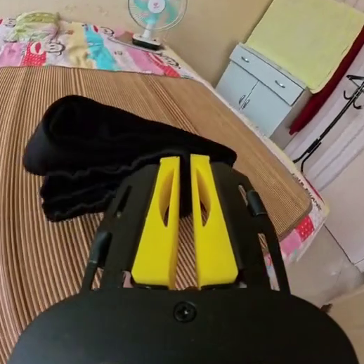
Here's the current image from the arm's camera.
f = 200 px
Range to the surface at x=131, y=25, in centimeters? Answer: around 111.0cm
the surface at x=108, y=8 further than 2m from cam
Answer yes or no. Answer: no
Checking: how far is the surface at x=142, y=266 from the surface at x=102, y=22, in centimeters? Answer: around 155.4cm
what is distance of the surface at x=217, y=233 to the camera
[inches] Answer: around 3.0in
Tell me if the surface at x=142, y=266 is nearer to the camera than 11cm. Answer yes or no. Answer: yes
